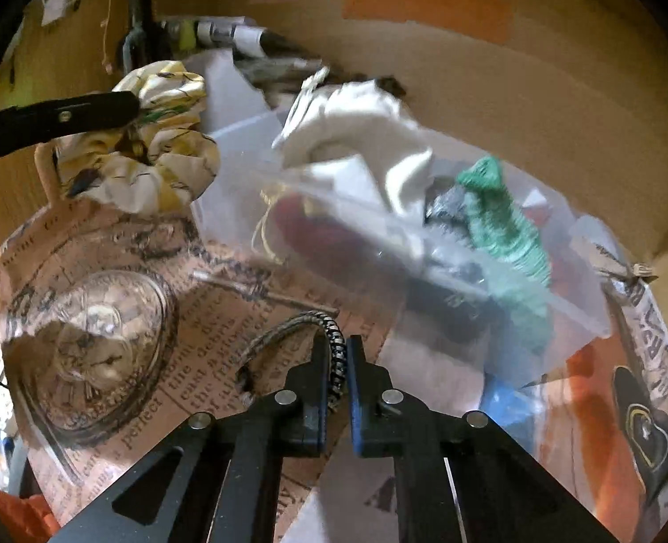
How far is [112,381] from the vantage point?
0.349ft

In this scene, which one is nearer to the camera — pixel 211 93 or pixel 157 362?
pixel 157 362

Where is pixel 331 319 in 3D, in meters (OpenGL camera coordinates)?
(-0.001, -0.025, -0.140)

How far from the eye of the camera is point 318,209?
11.9 centimetres

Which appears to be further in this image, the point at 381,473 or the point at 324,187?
the point at 324,187

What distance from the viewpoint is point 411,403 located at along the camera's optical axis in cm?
7.3

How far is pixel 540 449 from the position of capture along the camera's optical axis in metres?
0.096

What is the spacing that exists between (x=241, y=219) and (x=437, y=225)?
11.5 centimetres

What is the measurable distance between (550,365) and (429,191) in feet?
0.438

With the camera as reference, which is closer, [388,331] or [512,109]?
[388,331]

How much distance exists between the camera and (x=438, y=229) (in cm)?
14.9

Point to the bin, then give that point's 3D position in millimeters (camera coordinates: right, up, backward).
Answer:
[430, 268], at (40, 2, -110)

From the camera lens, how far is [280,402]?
7.3 cm

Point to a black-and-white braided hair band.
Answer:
[337,352]

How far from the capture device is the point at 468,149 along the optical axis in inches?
7.80

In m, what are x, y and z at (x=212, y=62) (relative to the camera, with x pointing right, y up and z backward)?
(-0.139, 0.240, -0.221)

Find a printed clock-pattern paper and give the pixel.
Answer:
[98,339]

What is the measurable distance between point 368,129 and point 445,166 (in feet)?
0.394

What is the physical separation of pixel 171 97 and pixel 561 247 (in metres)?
0.255

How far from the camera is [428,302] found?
124 millimetres
